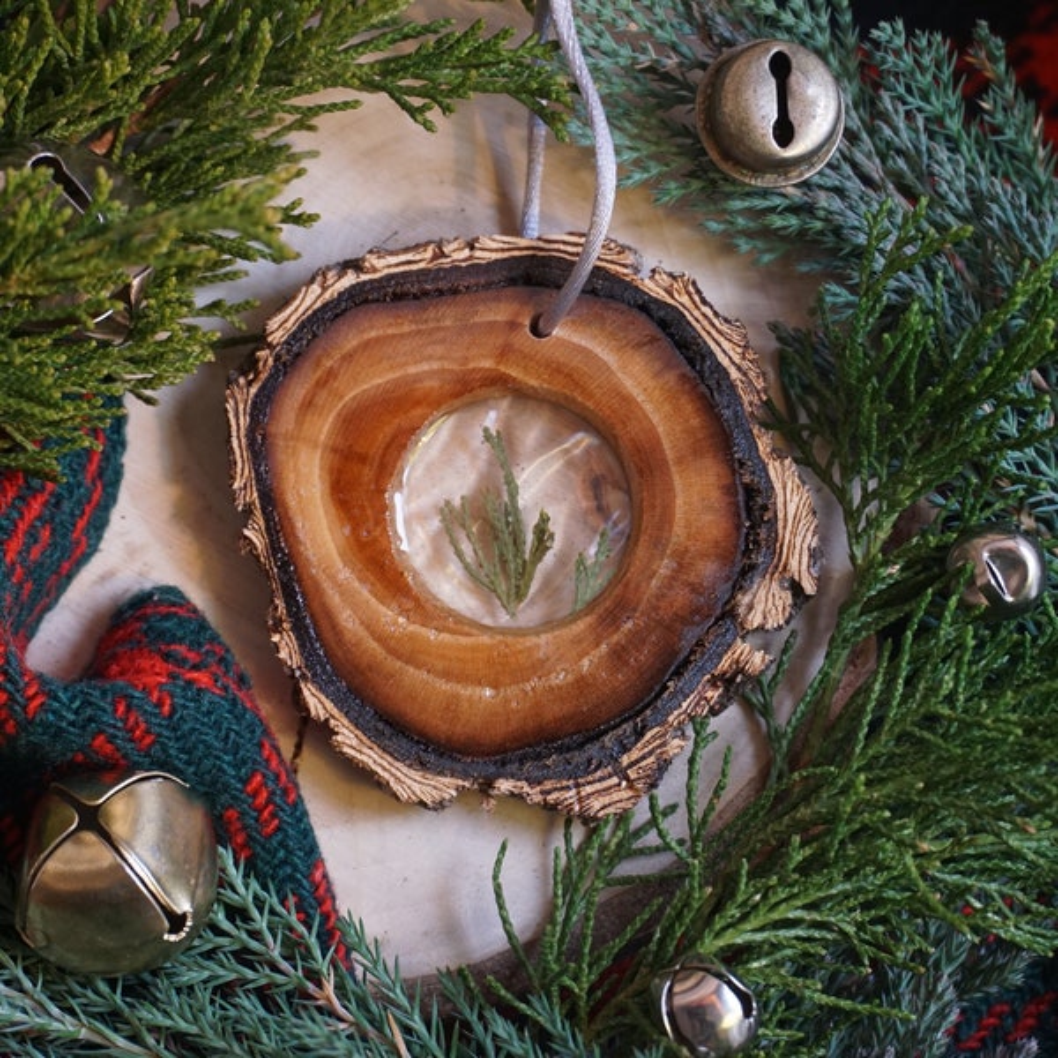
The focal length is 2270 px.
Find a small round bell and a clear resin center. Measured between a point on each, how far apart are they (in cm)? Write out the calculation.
Small round bell: at (117, 871), depth ≈ 27.5 cm
Clear resin center: at (512, 510), depth ≈ 31.3 cm
Offset across the image ≈ 6.5 cm
Depth offset = 31.3 - 27.5 = 3.8 cm
Distance = √(offset across the image² + depth offset²) = √(6.5² + 3.8²) = 7.5 cm
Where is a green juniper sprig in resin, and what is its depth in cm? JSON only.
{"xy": [498, 536], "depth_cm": 31.4}
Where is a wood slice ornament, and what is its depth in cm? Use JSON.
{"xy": [514, 517], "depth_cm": 31.3}
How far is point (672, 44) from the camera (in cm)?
31.4
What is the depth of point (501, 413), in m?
0.32
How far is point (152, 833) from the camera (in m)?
0.28
